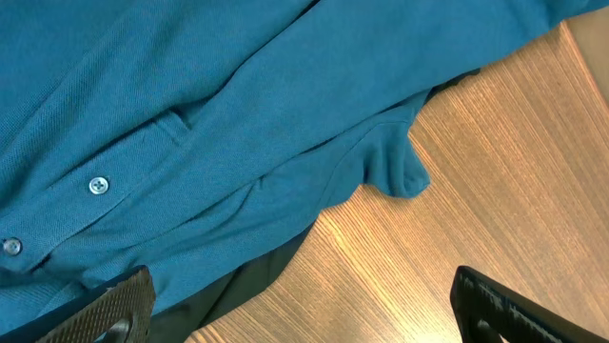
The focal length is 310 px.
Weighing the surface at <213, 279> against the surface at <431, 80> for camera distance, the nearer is the surface at <213, 279>.
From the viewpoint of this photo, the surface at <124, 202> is 203 mm away.
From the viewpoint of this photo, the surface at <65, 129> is 186 mm away.
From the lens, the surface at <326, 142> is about 239 mm away.
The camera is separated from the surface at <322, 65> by 238 mm.
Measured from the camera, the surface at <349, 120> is 240 mm away.
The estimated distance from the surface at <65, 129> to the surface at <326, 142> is 171 mm.
